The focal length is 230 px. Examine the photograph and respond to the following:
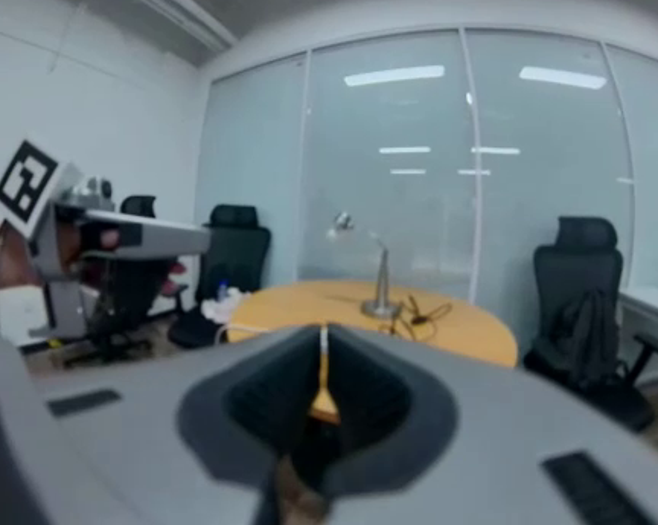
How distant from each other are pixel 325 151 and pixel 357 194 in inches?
14.29

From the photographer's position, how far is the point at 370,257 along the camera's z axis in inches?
53.99

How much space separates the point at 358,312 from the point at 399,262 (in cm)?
55.8

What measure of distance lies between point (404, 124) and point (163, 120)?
2.023m

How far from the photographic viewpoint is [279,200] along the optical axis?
1.539 m

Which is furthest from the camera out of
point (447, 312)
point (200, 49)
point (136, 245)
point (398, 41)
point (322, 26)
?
point (200, 49)

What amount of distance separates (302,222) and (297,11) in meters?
1.877

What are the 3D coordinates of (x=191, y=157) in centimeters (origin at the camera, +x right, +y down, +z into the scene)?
(-133.0, -95.7, 181.8)

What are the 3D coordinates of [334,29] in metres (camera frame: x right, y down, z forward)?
(0.056, -1.715, 1.164)

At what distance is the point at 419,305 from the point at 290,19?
93.58 inches

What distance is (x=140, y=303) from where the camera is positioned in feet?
0.541

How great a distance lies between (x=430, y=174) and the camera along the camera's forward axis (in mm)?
1164

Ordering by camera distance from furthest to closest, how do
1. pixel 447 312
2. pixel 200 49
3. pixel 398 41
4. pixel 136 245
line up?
pixel 200 49 → pixel 398 41 → pixel 447 312 → pixel 136 245

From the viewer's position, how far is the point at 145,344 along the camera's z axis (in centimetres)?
149.1

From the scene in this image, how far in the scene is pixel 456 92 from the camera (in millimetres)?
1007

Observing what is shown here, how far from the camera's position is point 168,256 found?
16.2 centimetres

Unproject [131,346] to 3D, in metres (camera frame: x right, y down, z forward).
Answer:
(-1.284, 0.619, 1.241)

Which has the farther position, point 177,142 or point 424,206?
point 177,142

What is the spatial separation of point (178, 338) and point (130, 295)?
114.5cm

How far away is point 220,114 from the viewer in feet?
5.384

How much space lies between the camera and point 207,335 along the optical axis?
1.141 meters

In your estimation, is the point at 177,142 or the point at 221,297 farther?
the point at 177,142
